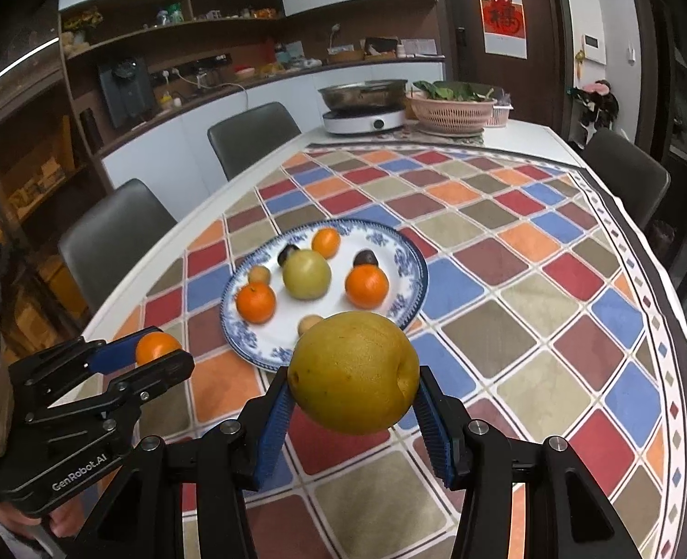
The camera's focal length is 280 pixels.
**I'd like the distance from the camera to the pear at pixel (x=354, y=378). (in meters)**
The pear at pixel (x=354, y=378) sits about 0.089 meters away.

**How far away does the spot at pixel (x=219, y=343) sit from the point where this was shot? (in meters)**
The spot at pixel (x=219, y=343) sits about 0.264 meters away.

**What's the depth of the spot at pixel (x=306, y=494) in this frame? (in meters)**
The camera is 0.152 meters from the spot at pixel (x=306, y=494).

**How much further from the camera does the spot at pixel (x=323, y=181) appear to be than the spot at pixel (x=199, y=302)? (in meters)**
I'd say 0.193 meters.

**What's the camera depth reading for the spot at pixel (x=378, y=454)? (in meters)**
I'd estimate 0.166 meters.

